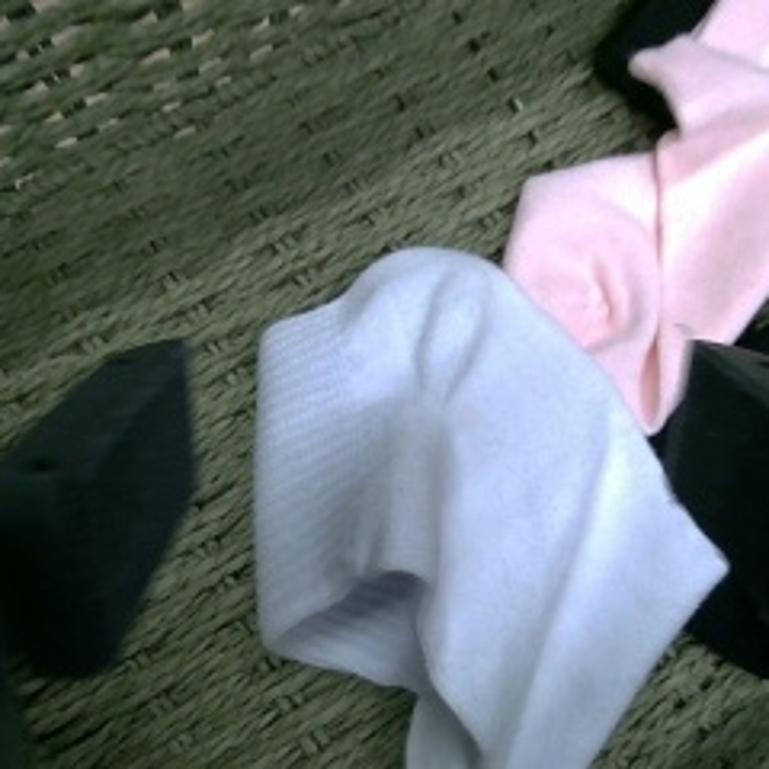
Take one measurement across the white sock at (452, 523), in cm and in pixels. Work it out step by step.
Actual span: about 11.5 cm
Edge pixels: (263, 345), (634, 694)
Apparent span = sqrt((634 - 263)^2 + (694 - 345)^2) = 509 px
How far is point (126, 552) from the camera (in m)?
0.08
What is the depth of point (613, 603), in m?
0.15
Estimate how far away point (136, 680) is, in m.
0.16
